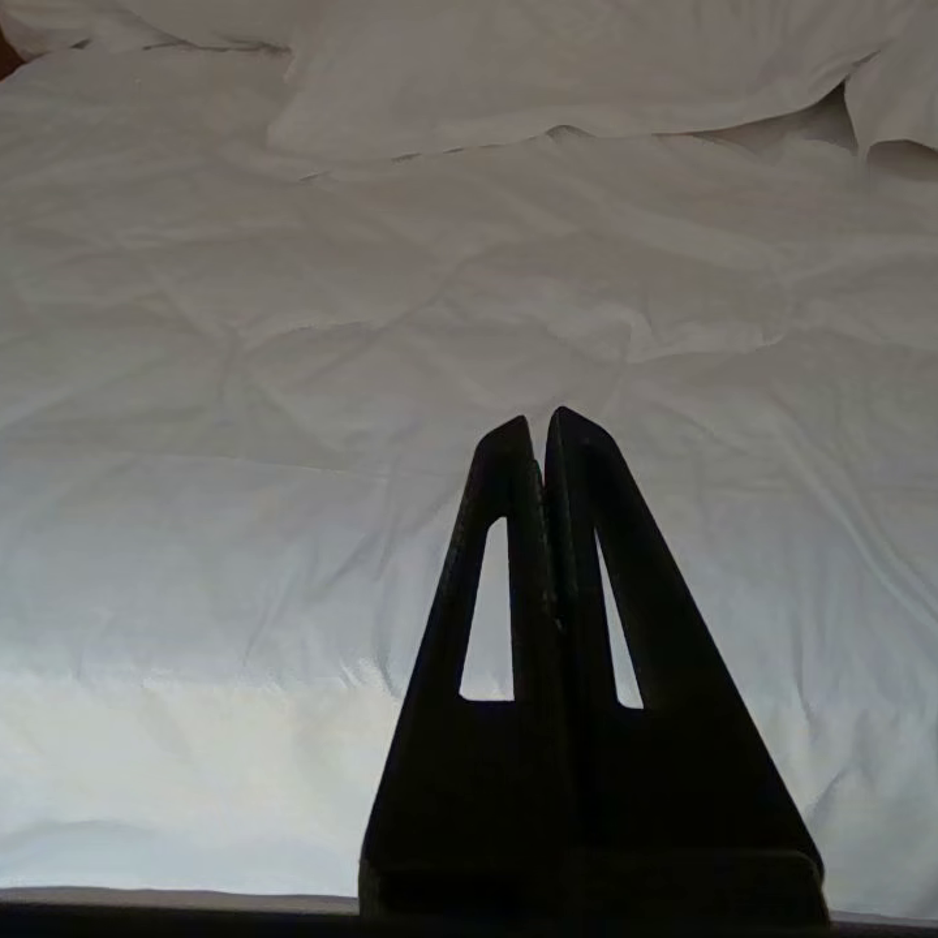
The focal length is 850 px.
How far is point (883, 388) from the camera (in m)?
0.61
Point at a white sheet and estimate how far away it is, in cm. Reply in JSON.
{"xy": [55, 434], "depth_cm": 59.9}
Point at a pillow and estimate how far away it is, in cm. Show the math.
Position in the image: (426, 76)
Opposite edges: (288, 79), (843, 79)
Span in pixels = 843 - 288 = 555 px
Actual span ≈ 59.6 cm
Distance from the camera = focal length · actual span / span in pixels = 850 · 59.6 / 555 = 91.3 cm
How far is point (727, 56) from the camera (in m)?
0.89
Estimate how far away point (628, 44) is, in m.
0.89
